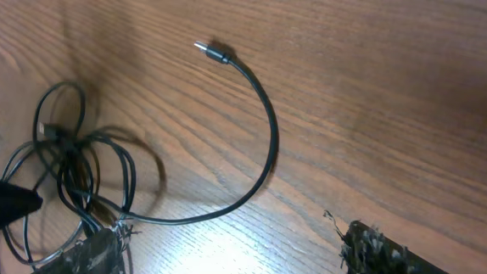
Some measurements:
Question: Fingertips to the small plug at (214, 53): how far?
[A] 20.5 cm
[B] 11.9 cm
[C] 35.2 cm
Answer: [A] 20.5 cm

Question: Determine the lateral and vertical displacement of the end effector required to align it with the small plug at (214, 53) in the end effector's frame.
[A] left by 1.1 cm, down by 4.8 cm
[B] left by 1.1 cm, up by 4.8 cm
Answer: [B] left by 1.1 cm, up by 4.8 cm

